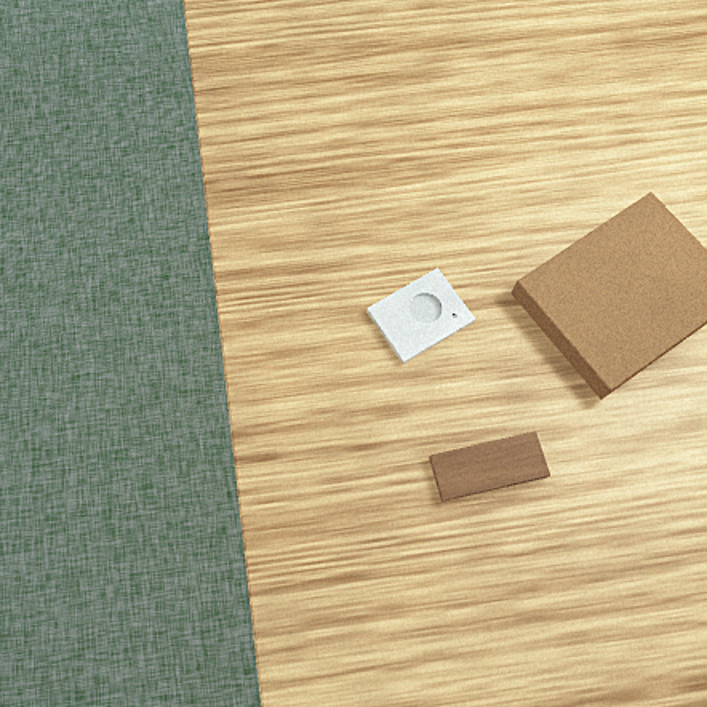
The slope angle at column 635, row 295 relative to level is 0 degrees.
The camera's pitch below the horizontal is 70 degrees.
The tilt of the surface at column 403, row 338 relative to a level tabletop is 0 degrees.
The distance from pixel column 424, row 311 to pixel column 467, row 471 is 13cm.
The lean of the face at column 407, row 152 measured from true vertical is 90 degrees.
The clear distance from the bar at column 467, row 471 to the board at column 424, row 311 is 8cm.
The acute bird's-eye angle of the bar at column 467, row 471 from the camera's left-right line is 14 degrees.
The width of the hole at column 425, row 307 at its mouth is 3cm.
